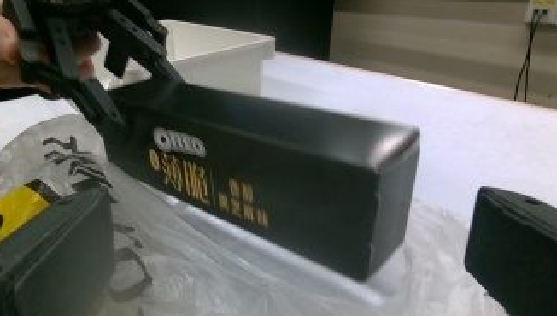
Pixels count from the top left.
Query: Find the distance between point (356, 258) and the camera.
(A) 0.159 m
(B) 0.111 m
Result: (A)
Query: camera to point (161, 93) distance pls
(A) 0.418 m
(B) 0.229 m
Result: (B)
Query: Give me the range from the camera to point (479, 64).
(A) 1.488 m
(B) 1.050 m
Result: (A)
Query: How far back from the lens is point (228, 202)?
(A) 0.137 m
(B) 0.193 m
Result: (B)
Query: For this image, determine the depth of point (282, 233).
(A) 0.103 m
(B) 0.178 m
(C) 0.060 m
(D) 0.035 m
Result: (B)
